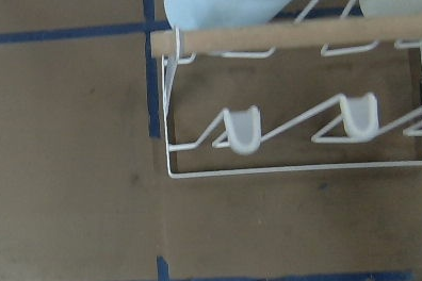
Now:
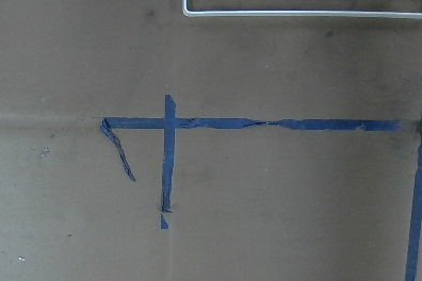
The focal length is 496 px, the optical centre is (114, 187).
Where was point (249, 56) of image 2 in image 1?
[241, 213]
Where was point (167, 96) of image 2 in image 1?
[159, 257]
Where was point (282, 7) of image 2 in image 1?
[270, 163]
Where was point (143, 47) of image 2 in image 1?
[131, 209]
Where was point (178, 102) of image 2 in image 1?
[171, 263]
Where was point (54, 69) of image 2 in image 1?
[43, 236]
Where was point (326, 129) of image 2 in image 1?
out of view
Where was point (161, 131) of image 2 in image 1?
out of view
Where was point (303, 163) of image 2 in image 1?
out of view
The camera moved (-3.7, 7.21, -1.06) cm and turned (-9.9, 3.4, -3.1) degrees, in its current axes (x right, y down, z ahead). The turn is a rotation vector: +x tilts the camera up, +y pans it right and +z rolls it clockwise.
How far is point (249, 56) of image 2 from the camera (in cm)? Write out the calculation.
In image 1: (241, 213)
Lens distortion: small
Corrected for the turn = (241, 213) rotated by (9.9, -3.4, 3.1) degrees = (211, 133)
Shift in y = 133 - 56 = 77 px
Pixels from centre = 133 - 187 = -54 px
Depth = (focal length * move down - pixels from centre * move ahead) / shift = (496 * 7.21 - (-54) * (-1.06)) / 77 = (3576.16 - 57.24) / 77 = 3518.92 / 77 = 45.7 cm
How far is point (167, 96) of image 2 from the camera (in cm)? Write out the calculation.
In image 1: (159, 257)
Lens distortion: small
Corrected for the turn = (159, 257) rotated by (9.9, -3.4, 3.1) degrees = (128, 172)
Shift in y = 172 - 96 = 76 px
Pixels from centre = 172 - 187 = -15 px
Depth = (focal length * move down - pixels from centre * move ahead) / shift = (496 * 7.21 - (-15) * (-1.06)) / 76 = (3576.16 - 15.9) / 76 = 3560.26 / 76 = 46.8 cm
